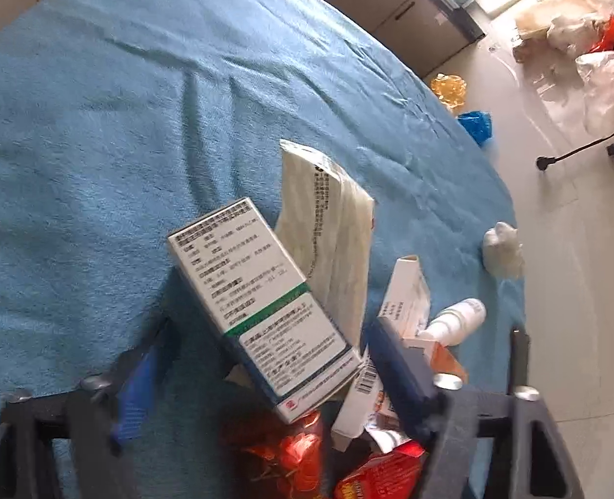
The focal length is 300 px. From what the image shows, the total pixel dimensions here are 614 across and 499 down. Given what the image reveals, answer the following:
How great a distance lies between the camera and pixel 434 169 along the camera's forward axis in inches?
11.66

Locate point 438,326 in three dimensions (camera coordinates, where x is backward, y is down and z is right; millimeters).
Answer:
(-189, 53, 92)

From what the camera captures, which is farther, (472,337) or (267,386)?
(472,337)

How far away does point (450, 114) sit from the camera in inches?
15.84

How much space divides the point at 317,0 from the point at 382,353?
0.399 meters

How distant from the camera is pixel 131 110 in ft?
0.411

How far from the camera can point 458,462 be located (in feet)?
0.152

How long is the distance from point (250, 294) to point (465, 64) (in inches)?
54.54

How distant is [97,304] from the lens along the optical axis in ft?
0.322

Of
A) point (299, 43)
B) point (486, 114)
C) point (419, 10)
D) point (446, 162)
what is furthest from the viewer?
point (419, 10)

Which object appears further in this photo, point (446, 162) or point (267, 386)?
point (446, 162)

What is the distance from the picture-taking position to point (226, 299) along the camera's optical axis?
0.307 ft

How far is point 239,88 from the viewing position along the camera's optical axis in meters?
0.172

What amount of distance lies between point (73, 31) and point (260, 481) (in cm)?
27.0

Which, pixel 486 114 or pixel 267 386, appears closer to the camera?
pixel 267 386

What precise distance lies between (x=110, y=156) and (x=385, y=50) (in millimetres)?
372

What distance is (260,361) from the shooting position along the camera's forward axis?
3.54 inches

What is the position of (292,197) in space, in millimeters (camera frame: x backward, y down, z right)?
(-137, -24, -7)

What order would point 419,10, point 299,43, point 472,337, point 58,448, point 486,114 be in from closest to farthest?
point 58,448
point 299,43
point 472,337
point 486,114
point 419,10

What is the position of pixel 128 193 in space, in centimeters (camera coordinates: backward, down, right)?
(-11.7, -2.5, -8.0)

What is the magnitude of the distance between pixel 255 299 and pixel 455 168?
337mm

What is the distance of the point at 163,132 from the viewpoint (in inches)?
5.27

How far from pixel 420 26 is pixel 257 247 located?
141.6 centimetres
